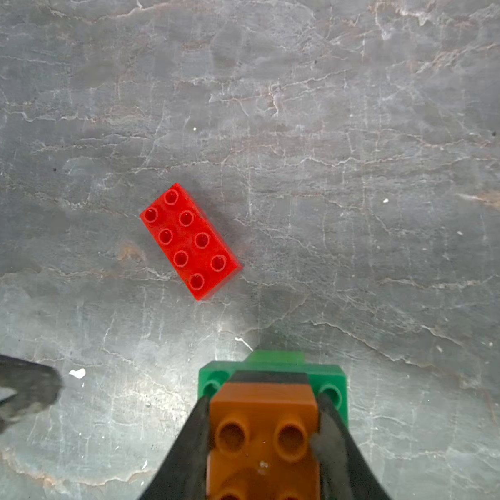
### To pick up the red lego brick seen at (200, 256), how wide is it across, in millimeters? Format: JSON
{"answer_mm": 33}

